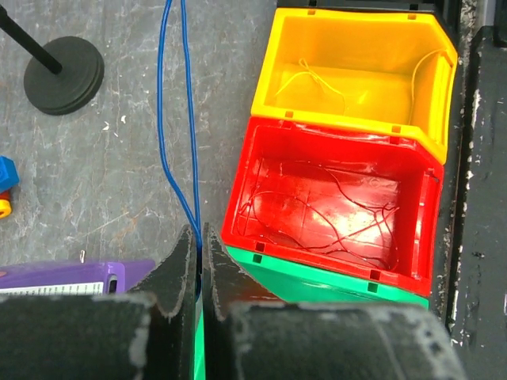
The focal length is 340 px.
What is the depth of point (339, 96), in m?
0.38
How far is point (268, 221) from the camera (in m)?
0.36
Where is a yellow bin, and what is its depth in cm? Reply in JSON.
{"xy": [359, 66], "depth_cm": 37.4}
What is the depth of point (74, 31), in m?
0.49
